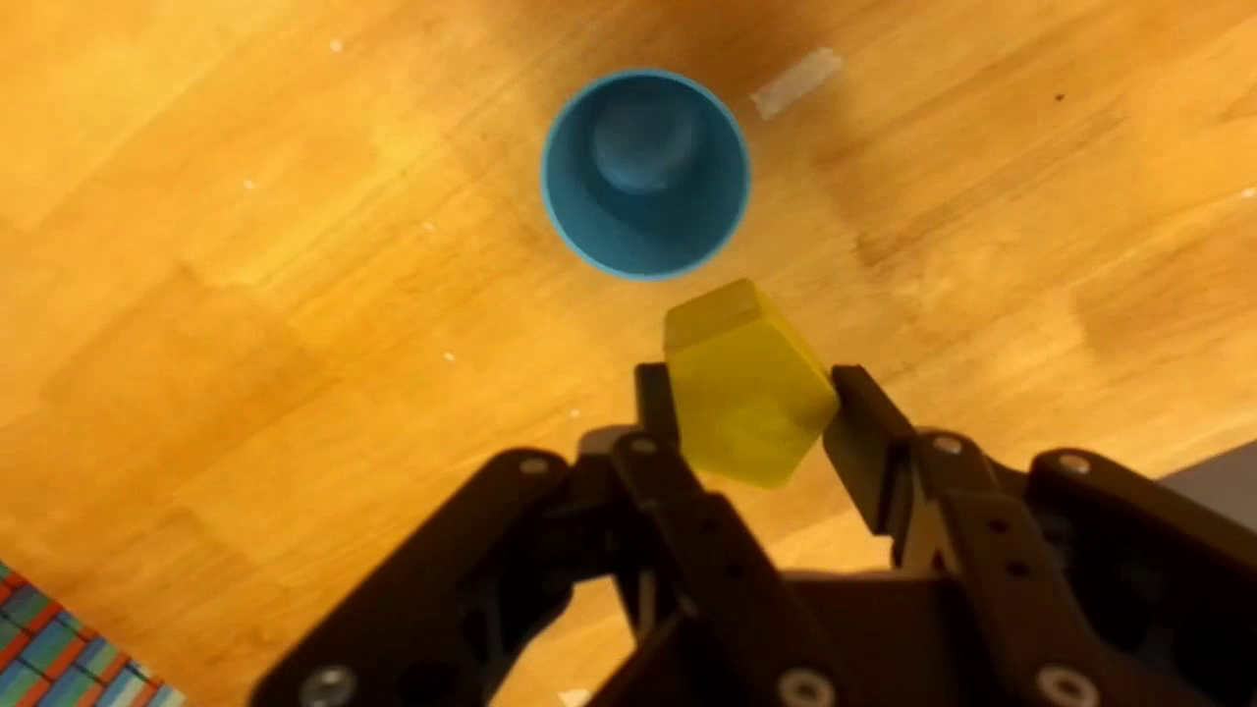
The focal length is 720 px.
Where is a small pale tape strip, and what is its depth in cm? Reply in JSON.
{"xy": [795, 83], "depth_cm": 34.7}
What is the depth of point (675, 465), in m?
0.12
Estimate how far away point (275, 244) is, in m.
0.41
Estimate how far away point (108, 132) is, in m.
0.39
